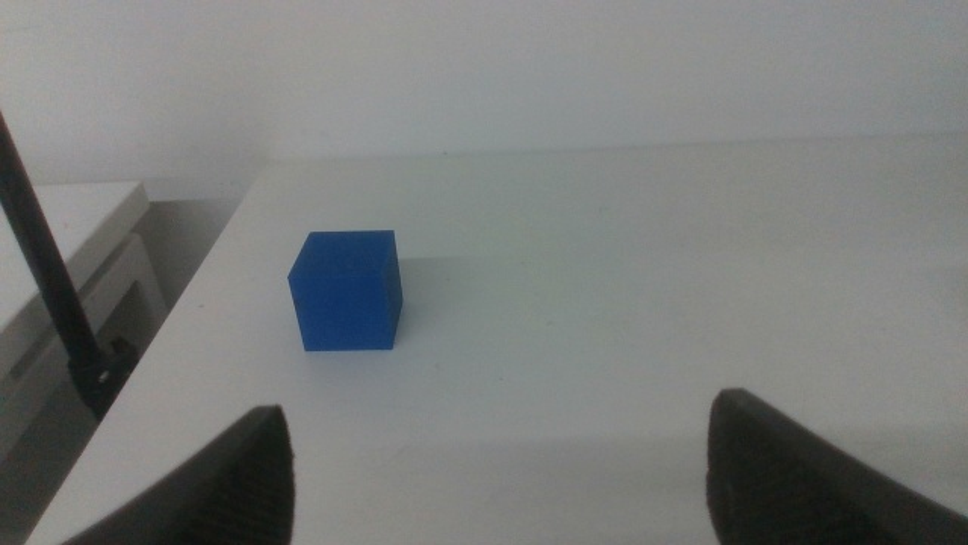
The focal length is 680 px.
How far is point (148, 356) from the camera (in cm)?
39.7
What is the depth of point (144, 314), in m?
0.630
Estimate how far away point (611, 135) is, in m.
0.621
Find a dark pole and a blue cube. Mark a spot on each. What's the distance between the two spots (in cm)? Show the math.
Dark pole: pixel (53, 288), depth ≈ 40.6 cm
Blue cube: pixel (347, 291), depth ≈ 36.8 cm
Gap in the image plane ≈ 18.0 cm
Depth gap = 40.6 - 36.8 = 3.8 cm
Distance = √(gap in the image plane² + depth gap²) = √(18.0² + 3.8²) = 18.4 cm
